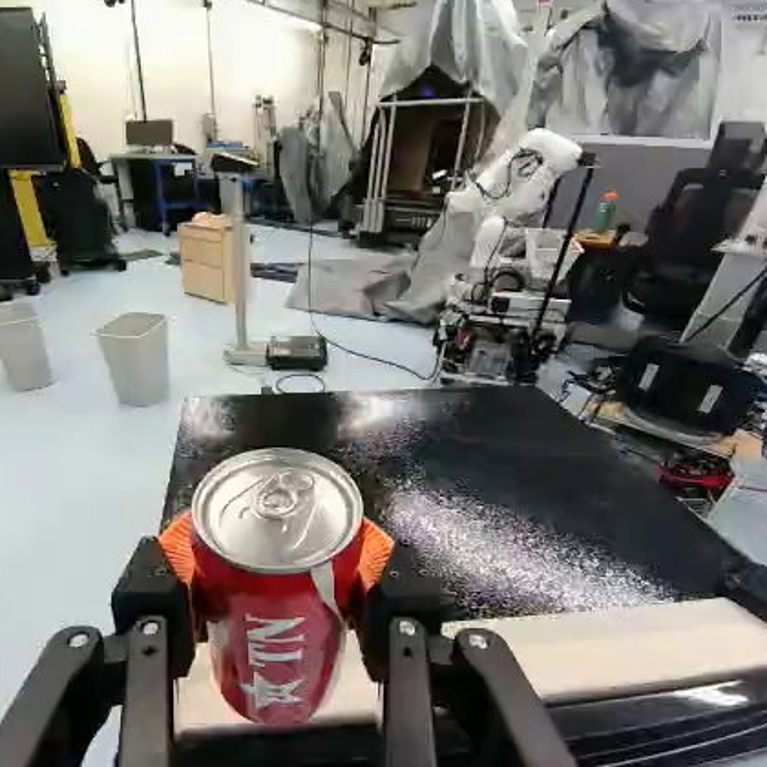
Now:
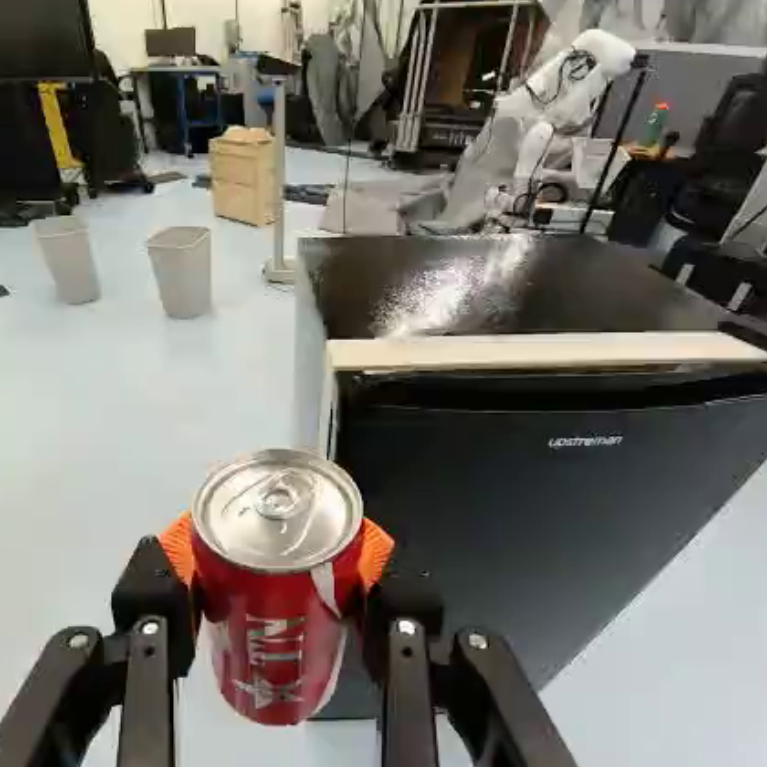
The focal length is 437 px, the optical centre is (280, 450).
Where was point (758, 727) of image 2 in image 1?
out of view
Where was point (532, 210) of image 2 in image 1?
[489, 298]
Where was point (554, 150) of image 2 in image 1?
[508, 237]
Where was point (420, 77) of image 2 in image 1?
[383, 166]
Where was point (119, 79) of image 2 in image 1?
[100, 164]
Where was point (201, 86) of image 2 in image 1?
[179, 172]
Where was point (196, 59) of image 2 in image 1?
[173, 148]
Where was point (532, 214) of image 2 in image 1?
[490, 301]
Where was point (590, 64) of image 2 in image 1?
[538, 162]
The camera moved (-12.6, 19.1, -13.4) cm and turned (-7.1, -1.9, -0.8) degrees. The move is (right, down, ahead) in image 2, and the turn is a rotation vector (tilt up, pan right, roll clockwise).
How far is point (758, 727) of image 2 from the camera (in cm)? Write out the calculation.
In image 1: out of view, so can't triangulate
Estimated depth ≈ 87.1 cm
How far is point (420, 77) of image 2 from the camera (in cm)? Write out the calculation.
In image 1: (383, 166)
Lens distortion: small
Without the rotation = (383, 166) rotated by (7.1, 1.9, 0.8) degrees = (414, 80)
Disparity in x = 414 - 420 = -6 px, too small to triangulate
Estimated depth ≈ 439.5 cm
